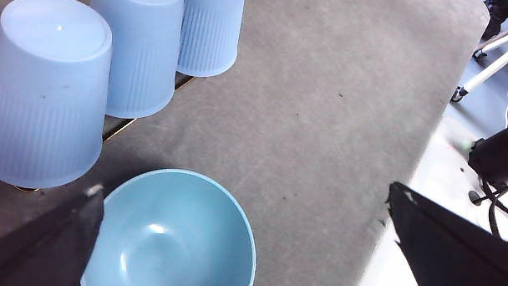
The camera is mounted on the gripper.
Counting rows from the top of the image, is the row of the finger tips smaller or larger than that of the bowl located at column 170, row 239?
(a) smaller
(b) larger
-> a
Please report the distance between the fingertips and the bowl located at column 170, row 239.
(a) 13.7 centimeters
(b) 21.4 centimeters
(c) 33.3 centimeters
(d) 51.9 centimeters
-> b
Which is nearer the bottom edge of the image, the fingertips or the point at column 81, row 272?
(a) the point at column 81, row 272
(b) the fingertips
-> a
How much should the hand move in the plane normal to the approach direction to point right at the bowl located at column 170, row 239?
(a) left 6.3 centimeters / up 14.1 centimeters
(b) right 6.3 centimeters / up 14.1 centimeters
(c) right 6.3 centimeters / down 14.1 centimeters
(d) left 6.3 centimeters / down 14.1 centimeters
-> d
